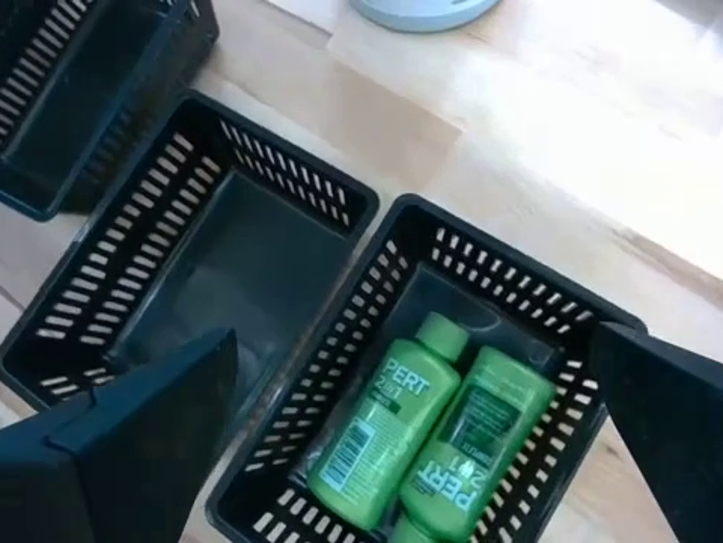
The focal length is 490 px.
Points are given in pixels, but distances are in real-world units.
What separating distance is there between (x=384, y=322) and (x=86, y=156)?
16.2 cm

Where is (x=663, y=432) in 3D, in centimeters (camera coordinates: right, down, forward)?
(5.3, 2.8, 8.3)

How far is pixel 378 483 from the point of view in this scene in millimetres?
208

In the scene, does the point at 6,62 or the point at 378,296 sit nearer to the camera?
the point at 378,296

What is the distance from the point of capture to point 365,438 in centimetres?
21.2

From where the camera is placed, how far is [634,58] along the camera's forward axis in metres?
0.258

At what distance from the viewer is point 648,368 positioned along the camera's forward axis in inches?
3.40

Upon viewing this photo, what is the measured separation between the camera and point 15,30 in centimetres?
28.2

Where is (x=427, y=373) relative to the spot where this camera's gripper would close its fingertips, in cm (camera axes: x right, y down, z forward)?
(1.4, 2.6, 10.6)

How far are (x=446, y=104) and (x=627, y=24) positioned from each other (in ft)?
0.357

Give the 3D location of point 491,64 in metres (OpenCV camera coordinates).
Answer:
(0.073, -0.115, 0.269)

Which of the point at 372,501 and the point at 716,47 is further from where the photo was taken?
the point at 716,47

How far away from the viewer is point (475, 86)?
0.880 ft

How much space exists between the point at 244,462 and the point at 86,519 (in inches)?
5.61

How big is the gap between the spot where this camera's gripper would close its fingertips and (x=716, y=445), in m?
0.055

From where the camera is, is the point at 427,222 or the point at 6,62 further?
the point at 6,62

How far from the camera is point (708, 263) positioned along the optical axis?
0.772 ft

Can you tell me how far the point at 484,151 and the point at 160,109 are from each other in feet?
0.586

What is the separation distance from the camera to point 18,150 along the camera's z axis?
29.7 centimetres

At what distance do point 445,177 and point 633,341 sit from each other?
0.598ft

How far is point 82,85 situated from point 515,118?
0.257m

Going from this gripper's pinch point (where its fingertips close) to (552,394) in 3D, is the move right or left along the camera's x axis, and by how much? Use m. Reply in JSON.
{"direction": "right", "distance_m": 0.068}

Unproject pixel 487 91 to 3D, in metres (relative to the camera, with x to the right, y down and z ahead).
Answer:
(0.069, -0.099, 0.267)

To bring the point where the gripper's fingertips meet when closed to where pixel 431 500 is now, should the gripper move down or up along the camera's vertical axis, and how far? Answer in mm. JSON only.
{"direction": "down", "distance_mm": 78}

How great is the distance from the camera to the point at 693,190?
0.795ft

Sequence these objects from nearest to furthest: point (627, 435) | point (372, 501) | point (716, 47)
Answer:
point (627, 435), point (372, 501), point (716, 47)

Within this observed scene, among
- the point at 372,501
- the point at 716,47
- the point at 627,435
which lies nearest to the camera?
the point at 627,435
